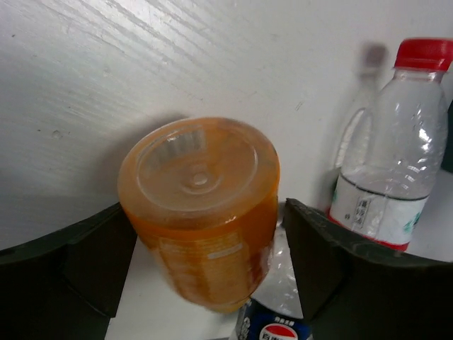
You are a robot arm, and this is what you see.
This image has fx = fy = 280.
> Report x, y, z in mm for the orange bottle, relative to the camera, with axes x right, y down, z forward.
(-9, 3, 110)
